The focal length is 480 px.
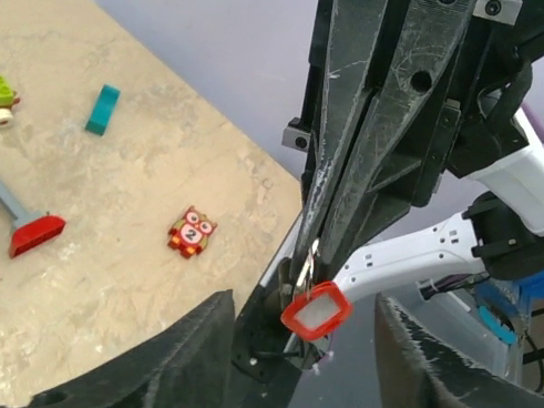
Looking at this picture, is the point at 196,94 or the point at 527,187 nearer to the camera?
the point at 527,187

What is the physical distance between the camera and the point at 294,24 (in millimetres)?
793

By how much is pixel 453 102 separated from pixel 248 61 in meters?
0.671

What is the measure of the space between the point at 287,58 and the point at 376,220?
2.129 feet

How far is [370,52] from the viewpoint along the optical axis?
0.574 feet

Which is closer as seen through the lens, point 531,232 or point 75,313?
point 531,232

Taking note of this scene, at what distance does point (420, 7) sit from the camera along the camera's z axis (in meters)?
0.168

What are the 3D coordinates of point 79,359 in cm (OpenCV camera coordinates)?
(-21.8, 17.8, 56.3)

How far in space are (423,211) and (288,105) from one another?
310 millimetres

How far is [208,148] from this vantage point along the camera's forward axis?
0.820 metres

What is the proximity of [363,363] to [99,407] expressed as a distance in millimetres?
748

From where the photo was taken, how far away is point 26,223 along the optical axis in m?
0.578

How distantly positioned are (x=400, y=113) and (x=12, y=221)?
56.2 centimetres

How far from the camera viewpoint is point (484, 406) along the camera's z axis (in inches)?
2.48

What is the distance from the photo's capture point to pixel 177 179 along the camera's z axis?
75.7 cm

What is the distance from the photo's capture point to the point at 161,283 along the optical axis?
65.9cm

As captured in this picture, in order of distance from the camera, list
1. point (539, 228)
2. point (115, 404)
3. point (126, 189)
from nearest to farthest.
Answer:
point (115, 404), point (539, 228), point (126, 189)

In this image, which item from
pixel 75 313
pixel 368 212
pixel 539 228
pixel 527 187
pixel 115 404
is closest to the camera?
pixel 115 404

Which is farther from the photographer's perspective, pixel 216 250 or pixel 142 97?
pixel 142 97

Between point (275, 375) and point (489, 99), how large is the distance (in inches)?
19.66

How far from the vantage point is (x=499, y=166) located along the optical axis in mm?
372

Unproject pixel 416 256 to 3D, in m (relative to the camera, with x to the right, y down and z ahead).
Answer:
(0.169, 0.061, 0.538)

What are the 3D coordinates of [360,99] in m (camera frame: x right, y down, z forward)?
(0.033, -0.038, 0.174)
